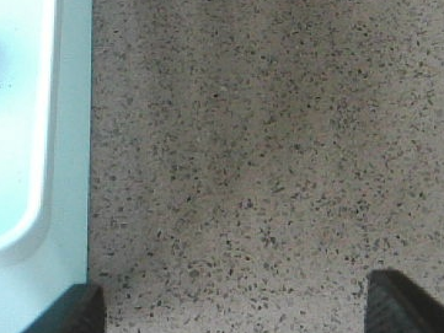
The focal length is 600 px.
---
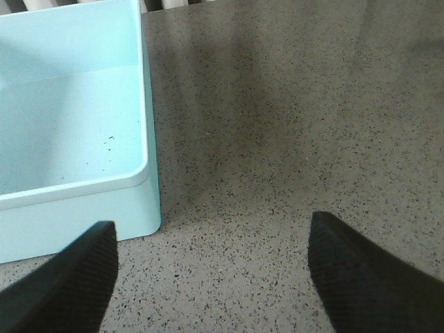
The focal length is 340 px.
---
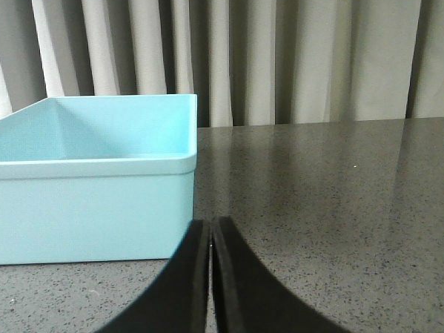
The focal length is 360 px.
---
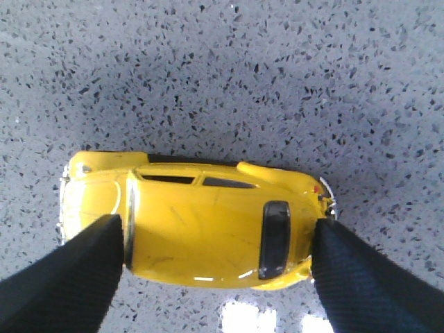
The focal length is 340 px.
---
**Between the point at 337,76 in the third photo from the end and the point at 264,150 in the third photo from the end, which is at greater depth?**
The point at 337,76 in the third photo from the end.

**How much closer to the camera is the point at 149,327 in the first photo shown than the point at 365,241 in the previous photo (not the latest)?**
10.1 centimetres.

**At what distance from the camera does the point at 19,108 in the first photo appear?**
32.8 centimetres.

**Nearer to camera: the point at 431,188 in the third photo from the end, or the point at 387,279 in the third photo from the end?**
The point at 387,279 in the third photo from the end.

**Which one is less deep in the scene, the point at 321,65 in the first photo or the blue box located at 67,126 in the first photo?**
The blue box located at 67,126 in the first photo.

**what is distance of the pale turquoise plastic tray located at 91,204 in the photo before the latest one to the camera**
30.3 centimetres.

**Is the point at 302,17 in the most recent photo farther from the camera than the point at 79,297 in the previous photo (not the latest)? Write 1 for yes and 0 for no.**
0

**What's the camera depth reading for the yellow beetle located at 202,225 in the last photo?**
11.1 centimetres.

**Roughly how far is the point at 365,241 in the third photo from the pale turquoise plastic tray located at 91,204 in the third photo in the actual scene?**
25.8 centimetres.

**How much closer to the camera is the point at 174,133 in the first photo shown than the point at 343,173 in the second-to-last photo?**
20.9 centimetres.

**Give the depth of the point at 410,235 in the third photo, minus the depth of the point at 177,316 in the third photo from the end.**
9.5 centimetres.

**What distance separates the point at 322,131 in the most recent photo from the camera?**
14.1 centimetres.

